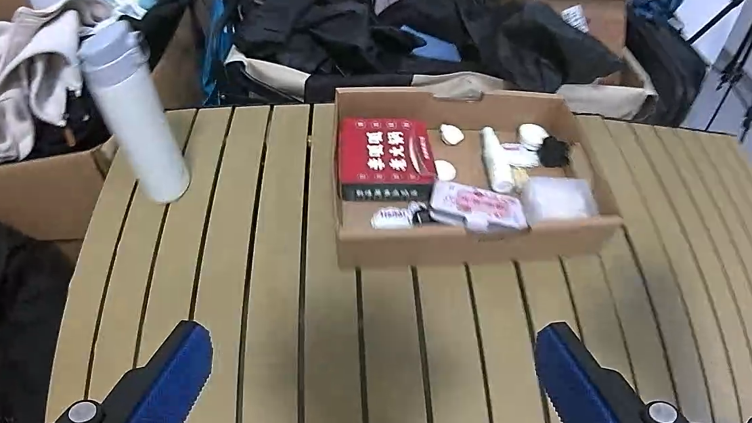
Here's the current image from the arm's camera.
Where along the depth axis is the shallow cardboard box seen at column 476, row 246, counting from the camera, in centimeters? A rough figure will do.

Roughly 41 centimeters from the viewpoint.

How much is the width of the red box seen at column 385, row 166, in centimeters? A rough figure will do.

Somewhere near 11 centimeters.

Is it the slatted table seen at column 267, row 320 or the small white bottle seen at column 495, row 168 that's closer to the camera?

The slatted table, it seems.

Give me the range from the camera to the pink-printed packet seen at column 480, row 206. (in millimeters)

About 445 millimeters from the camera.

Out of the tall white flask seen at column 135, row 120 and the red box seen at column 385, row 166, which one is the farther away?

The red box.

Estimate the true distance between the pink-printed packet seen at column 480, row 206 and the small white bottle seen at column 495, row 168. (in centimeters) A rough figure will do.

approx 7 centimeters

